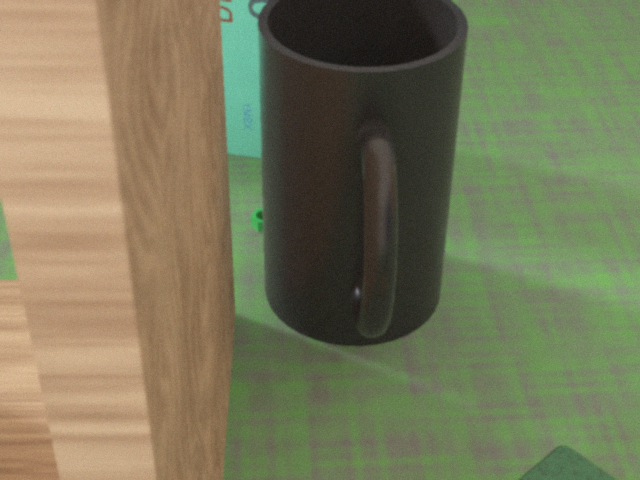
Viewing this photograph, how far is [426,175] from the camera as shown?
34.7 centimetres

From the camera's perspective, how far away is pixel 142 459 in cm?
18.2

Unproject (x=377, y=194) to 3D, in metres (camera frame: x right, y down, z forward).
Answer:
(0.016, -0.013, 0.308)

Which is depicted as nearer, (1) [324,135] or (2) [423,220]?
(1) [324,135]

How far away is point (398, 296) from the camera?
1.224 ft

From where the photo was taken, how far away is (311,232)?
0.357 meters

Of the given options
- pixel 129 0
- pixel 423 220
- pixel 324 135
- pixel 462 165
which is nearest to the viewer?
pixel 129 0

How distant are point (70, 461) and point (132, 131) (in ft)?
0.197

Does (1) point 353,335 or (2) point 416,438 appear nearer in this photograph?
(2) point 416,438

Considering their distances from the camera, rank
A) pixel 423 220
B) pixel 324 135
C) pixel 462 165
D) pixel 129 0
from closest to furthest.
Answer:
pixel 129 0 → pixel 324 135 → pixel 423 220 → pixel 462 165

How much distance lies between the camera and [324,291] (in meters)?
0.370

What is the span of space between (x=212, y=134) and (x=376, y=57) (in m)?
0.107

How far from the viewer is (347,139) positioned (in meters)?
0.330

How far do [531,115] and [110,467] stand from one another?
36.5 centimetres

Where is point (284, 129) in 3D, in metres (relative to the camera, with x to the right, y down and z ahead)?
(-0.011, -0.035, 0.340)

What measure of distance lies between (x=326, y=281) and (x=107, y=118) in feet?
0.754

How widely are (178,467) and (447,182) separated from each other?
17.3 centimetres

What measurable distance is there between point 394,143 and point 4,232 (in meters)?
0.182

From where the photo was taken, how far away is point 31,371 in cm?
34.8

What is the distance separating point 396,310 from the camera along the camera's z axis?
0.377 metres

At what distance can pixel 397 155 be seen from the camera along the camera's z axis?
0.336m

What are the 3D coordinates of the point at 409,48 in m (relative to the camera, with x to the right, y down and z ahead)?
(0.031, -0.067, 0.375)
